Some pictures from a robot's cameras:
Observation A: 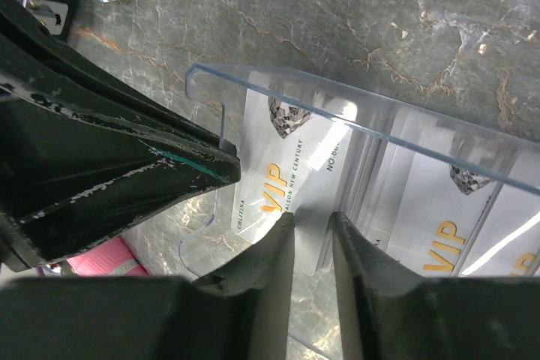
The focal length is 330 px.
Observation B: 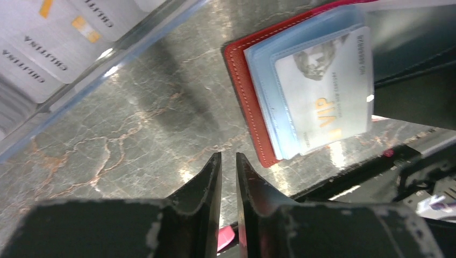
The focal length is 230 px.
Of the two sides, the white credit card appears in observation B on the left.
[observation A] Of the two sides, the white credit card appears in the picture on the right.
